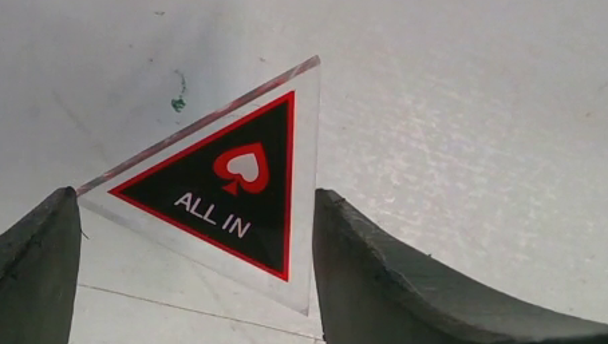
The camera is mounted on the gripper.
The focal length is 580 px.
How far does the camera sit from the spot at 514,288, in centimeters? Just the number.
21.7
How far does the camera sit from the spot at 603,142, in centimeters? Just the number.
20.8
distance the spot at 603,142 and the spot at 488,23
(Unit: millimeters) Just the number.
59
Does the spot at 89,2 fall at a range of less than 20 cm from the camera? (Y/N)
Y
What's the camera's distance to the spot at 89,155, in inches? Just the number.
6.6
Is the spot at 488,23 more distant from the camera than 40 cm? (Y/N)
N
